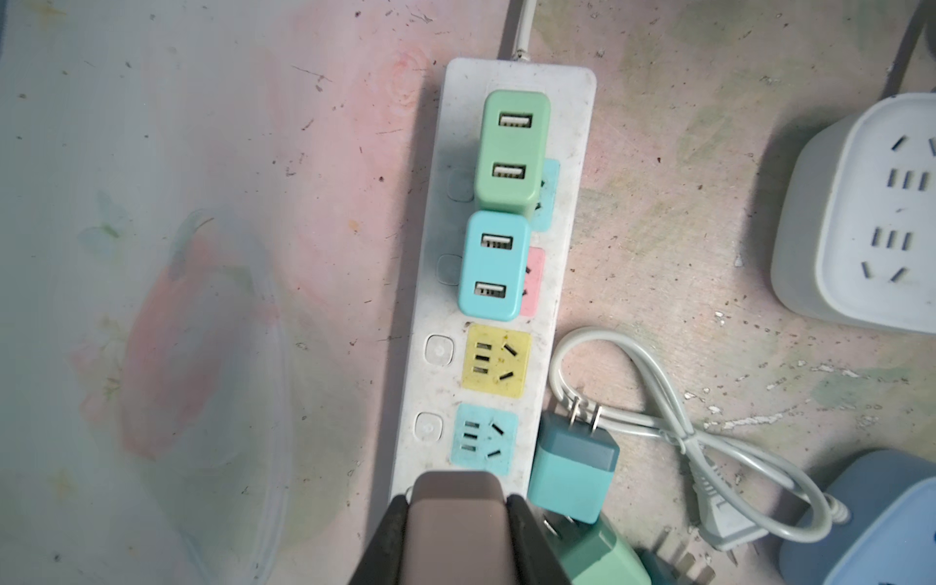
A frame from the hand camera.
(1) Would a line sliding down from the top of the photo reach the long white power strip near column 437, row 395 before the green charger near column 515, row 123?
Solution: no
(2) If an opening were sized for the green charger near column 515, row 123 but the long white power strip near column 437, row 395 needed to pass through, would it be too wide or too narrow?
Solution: too narrow
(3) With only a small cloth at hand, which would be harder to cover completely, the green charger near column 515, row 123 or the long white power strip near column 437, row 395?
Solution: the long white power strip
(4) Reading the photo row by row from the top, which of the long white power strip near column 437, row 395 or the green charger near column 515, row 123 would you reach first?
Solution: the green charger
